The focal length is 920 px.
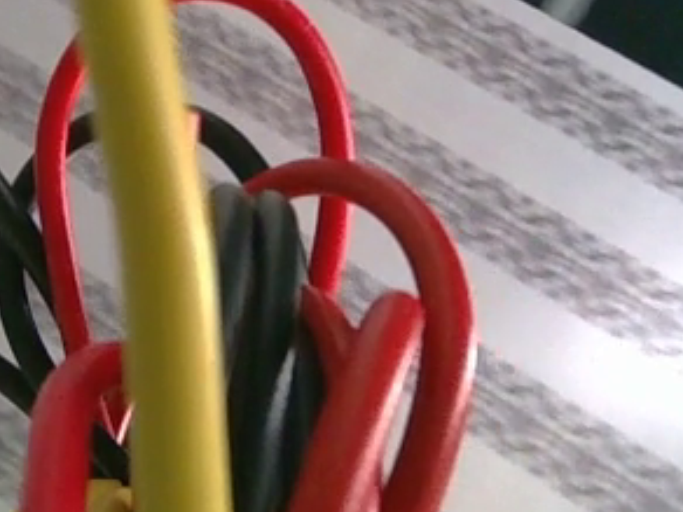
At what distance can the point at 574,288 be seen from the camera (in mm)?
826

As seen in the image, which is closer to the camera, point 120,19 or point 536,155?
point 120,19

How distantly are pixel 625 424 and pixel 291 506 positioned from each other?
78.0cm

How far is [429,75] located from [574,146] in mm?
140

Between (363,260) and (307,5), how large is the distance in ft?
0.81

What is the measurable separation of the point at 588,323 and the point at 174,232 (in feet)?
2.61

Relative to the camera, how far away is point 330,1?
85.9cm

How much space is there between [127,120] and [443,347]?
0.04 m

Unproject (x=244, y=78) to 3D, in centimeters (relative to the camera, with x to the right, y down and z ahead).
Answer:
(-9.0, -16.4, 84.4)

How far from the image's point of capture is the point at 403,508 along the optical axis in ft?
0.26

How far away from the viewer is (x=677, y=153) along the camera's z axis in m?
0.85

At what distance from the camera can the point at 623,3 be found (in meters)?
3.05

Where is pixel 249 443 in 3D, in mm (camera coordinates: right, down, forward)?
(-7, 15, 74)

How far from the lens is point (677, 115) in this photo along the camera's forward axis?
0.86 m

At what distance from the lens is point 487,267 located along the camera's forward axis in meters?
0.82

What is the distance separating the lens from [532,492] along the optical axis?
79.5 centimetres

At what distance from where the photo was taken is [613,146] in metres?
0.85

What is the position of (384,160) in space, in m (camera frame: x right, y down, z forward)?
(0.036, -0.086, 0.836)

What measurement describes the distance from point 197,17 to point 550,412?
46.8 centimetres

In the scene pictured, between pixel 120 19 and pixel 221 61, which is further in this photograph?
pixel 221 61
